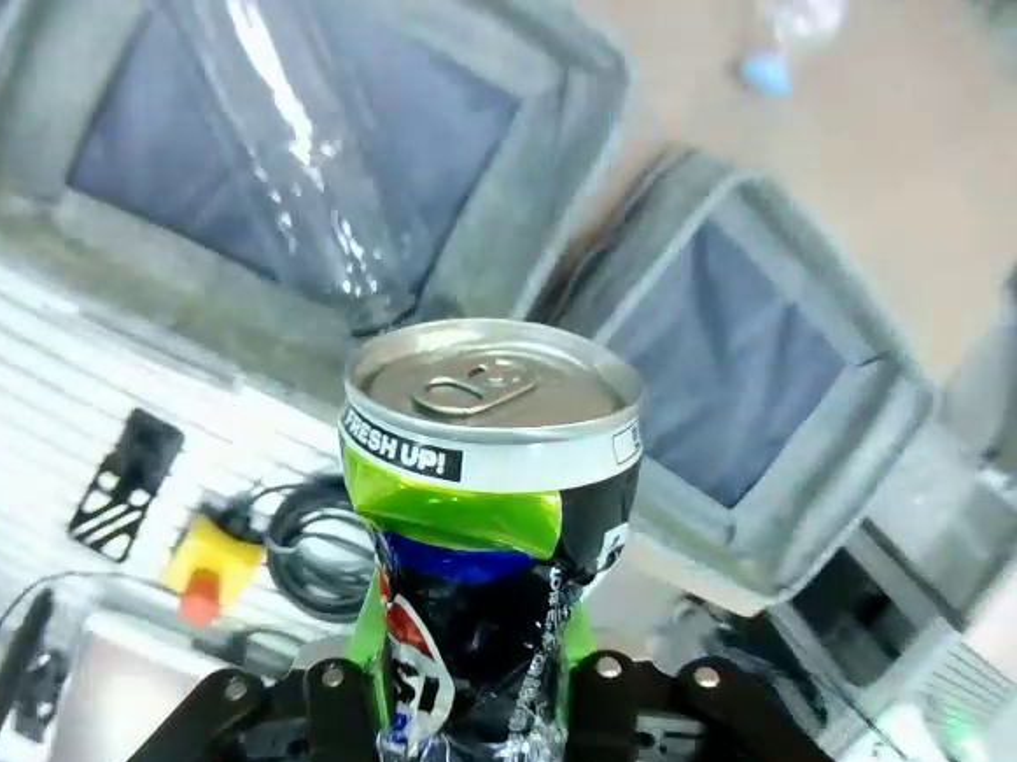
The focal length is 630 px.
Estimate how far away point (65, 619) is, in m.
0.63
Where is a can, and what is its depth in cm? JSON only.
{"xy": [489, 433], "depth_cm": 10.0}
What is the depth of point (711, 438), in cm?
46.3
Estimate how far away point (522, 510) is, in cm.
10.3
